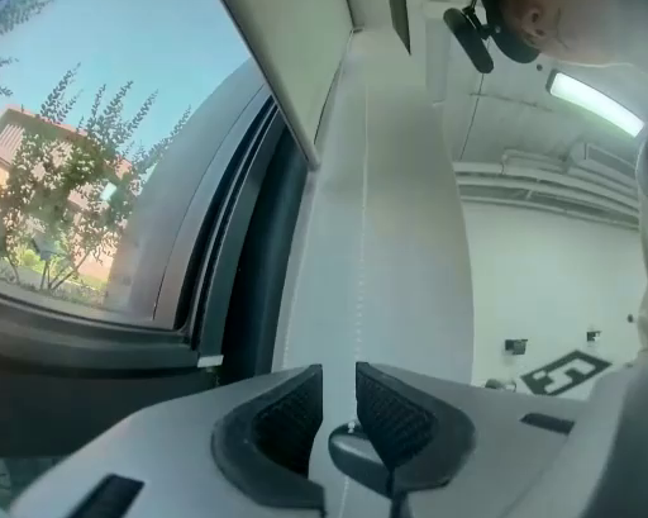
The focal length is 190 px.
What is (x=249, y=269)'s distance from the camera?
0.752ft

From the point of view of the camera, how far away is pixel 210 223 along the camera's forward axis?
0.209m

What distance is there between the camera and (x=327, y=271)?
0.237m

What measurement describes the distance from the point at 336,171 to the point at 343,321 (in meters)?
0.227

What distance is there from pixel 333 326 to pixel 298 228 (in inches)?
5.77

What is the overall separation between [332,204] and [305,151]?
100mm

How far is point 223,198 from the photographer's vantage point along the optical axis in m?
0.221

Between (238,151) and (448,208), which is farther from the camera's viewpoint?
(238,151)

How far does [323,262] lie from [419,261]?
0.117 m

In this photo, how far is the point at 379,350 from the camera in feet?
0.604

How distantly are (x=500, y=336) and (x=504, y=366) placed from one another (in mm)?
265

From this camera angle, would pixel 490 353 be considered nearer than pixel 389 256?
No

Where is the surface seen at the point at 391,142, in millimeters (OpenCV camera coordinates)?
(108, -193, 279)

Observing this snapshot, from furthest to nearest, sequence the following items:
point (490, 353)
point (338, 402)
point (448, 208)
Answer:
point (490, 353) > point (448, 208) > point (338, 402)

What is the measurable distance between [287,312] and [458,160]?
2.226 meters

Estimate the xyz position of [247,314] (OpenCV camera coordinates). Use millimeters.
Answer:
(-90, 64, 209)

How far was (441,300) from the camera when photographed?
17.9 centimetres

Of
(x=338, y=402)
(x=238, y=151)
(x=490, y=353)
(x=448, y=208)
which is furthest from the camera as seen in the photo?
(x=490, y=353)

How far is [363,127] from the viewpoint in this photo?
1.030ft

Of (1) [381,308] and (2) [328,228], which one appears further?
(2) [328,228]

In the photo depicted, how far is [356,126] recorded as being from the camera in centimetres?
32.2

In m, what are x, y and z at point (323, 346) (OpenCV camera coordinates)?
(-0.001, 0.101, 0.206)

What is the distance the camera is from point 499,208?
60.62 inches
